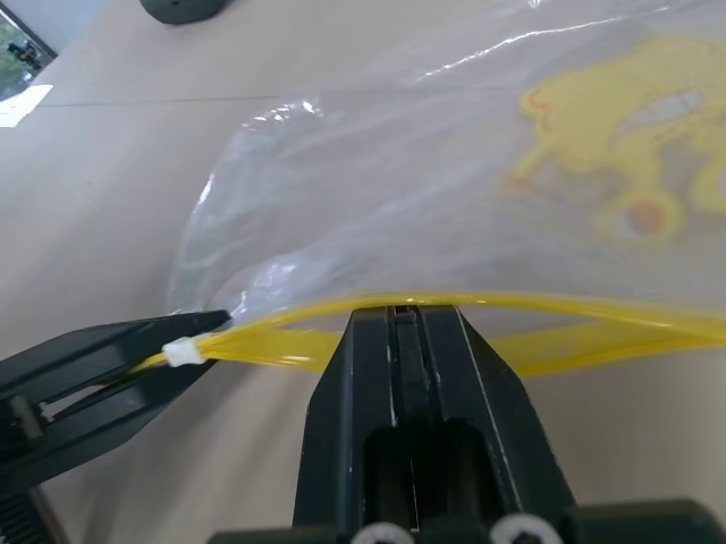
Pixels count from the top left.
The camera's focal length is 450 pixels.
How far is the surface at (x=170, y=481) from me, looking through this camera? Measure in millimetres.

145

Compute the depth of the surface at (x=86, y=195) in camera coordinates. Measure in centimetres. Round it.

29

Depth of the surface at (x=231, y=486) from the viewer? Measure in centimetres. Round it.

14

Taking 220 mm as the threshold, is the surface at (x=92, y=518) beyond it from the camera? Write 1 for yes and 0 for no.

0

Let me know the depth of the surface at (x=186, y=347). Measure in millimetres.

134

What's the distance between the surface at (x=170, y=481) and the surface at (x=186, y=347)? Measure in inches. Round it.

2

